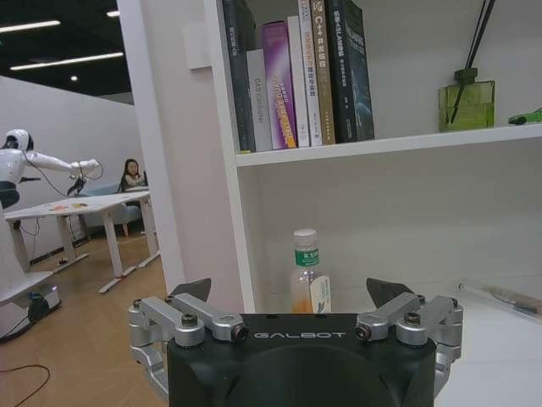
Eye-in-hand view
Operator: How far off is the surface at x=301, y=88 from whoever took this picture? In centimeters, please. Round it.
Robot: Its depth is about 54 cm.
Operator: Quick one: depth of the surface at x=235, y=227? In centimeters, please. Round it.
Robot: Roughly 52 cm.
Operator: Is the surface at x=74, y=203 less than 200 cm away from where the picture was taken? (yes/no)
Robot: No.
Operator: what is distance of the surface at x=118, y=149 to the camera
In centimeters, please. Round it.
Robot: Estimated at 545 cm.
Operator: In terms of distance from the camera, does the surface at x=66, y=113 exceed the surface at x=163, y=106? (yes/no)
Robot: Yes.
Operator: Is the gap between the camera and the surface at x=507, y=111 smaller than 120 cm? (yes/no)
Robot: Yes.
